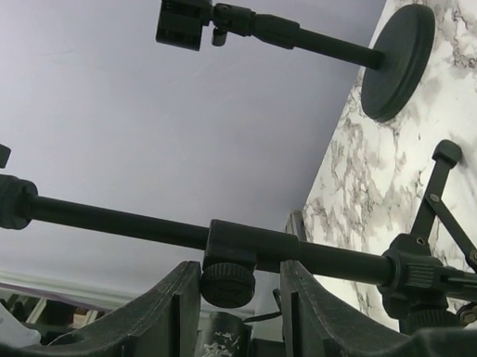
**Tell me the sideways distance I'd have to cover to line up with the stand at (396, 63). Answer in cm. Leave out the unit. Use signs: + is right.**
+13.8

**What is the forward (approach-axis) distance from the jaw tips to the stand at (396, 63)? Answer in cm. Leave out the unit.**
24.3

